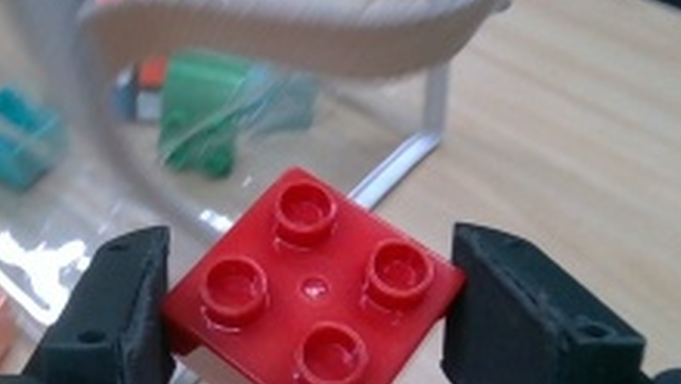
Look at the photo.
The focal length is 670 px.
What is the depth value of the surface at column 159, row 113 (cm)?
29.1 cm

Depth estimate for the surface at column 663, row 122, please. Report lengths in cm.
37.2 cm

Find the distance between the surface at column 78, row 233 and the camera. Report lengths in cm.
24.6 cm

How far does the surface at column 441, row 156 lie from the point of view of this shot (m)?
0.319 m

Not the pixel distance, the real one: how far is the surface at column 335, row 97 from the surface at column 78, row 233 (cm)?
14.6 cm

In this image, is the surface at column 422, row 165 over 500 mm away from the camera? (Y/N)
N

